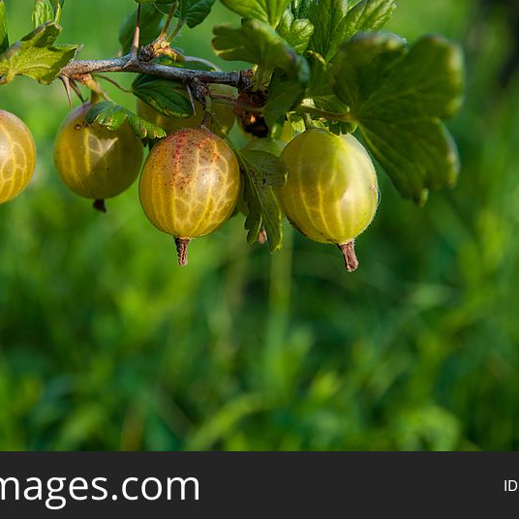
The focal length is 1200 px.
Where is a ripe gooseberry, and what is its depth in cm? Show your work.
Location: (329, 189)
Edges: (313, 128), (351, 271)
Size in the image = sqrt((351 - 313)**2 + (271 - 128)**2) = 148 px
True size ~ 2.7 cm
Distance from the camera = focal length * true size / size in the image = 1200 * 2.7 / 148 = 21.9 cm
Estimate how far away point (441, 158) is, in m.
0.196
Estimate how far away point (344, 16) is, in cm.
21.5
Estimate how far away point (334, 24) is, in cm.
21.7
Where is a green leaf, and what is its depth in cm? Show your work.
Location: (403, 106)
Edges: (376, 34), (434, 187)
Size in the image = sqrt((434 - 376)**2 + (187 - 34)**2) = 164 px
True size ~ 2.7 cm
Distance from the camera = focal length * true size / size in the image = 1200 * 2.7 / 164 = 19.8 cm
